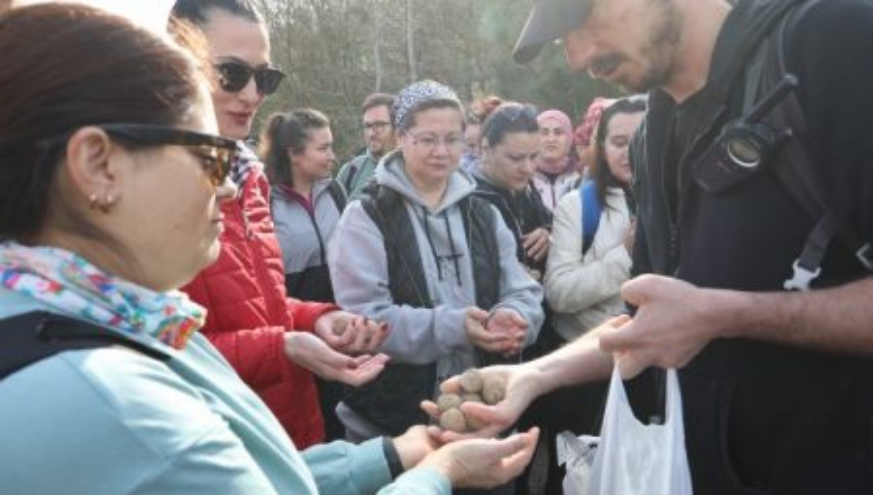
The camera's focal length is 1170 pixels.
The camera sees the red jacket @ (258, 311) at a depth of 1953 mm.
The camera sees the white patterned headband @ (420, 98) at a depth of 2621 mm.
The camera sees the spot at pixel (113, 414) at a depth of 1287 mm.
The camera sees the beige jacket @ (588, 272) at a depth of 2622 mm.
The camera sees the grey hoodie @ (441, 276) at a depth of 2383 mm.
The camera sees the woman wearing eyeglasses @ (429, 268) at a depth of 2370 mm.
